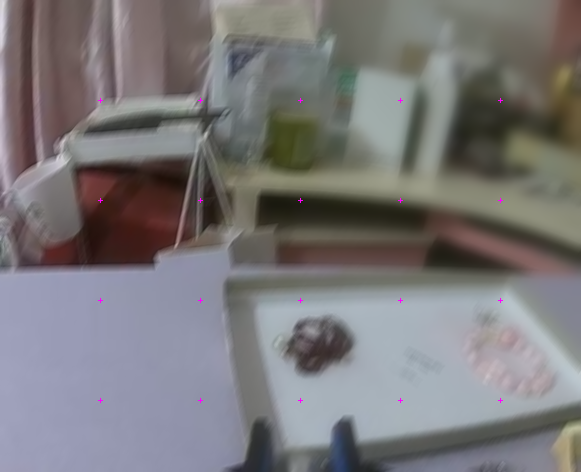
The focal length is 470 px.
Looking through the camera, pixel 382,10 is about 1059 mm away.
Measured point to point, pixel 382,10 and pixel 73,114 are 763 mm apart.
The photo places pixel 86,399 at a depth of 295 mm.
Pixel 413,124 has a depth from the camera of 898 mm.
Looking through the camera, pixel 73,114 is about 978 mm away.
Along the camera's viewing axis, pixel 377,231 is 855 mm out.
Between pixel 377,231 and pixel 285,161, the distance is 212 mm.
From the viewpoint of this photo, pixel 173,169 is 859 mm away.
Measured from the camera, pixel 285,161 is 802 mm away.
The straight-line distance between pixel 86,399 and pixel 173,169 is 617 mm.
